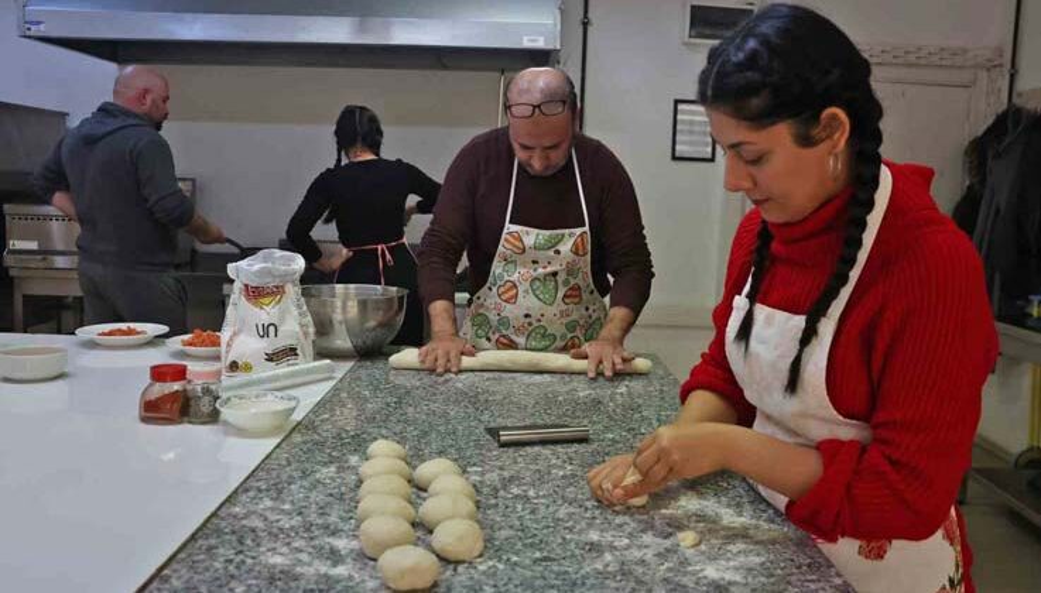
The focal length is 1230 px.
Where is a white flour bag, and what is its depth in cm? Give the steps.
Location: (266, 315)
Edge pixels: (259, 372), (274, 249)
Size in the image = sqrt((274 - 259)**2 + (372 - 249)**2) = 124 px
Real size ~ 29.5 cm
Depth = focal length * real size / size in the image = 1230 * 29.5 / 124 = 292.6 cm
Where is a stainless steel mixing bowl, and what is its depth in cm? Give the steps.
Location: (355, 316)
Edge pixels: (312, 318), (404, 315)
Size in the image = sqrt((404 - 312)**2 + (318 - 315)**2) = 92 px
Real size ~ 24.4 cm
Depth = focal length * real size / size in the image = 1230 * 24.4 / 92 = 326.2 cm
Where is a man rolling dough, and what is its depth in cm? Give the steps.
Location: (536, 237)
Edge pixels: (530, 350), (547, 68)
Size in the image = sqrt((547 - 530)**2 + (350 - 68)**2) = 283 px
Real size ~ 81.7 cm
Depth = focal length * real size / size in the image = 1230 * 81.7 / 283 = 355.1 cm
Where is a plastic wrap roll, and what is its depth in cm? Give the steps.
Location: (281, 377)
Edge pixels: (221, 387), (332, 369)
Size in the image = sqrt((332 - 221)**2 + (387 - 369)**2) = 112 px
Real size ~ 26.9 cm
Depth = focal length * real size / size in the image = 1230 * 26.9 / 112 = 295.4 cm
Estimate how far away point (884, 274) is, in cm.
220.0
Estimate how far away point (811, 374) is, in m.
2.306
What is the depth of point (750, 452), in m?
2.207
